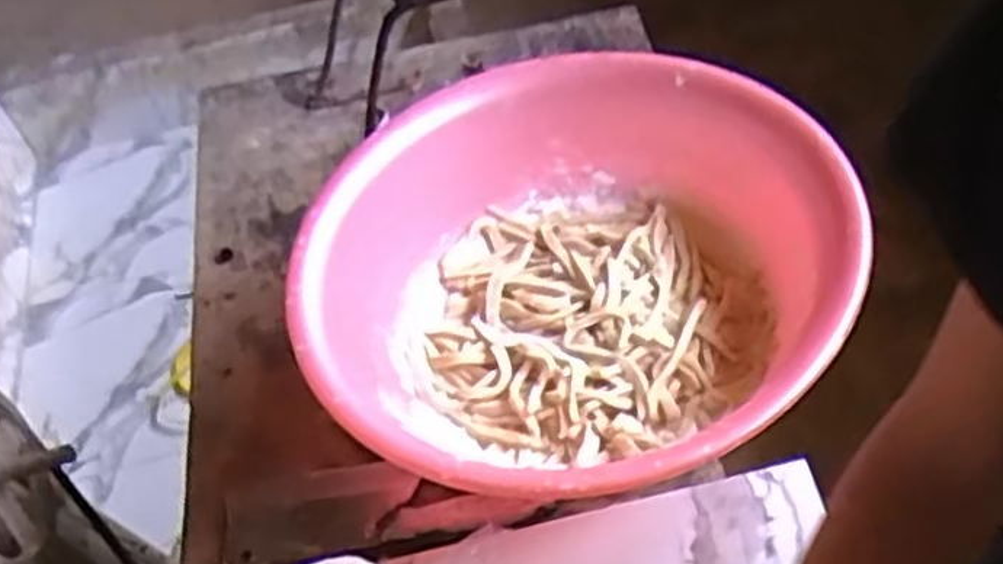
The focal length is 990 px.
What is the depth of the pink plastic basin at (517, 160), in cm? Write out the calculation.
Endpoints: (284, 284), (871, 281)
Physical size ≈ 45.2 cm
Size in pixels = √((871 − 284)² + (284 − 281)²) = 587 px
Depth = focal length × physical size / size in pixels = 990 × 45.2 / 587 = 76.2 cm
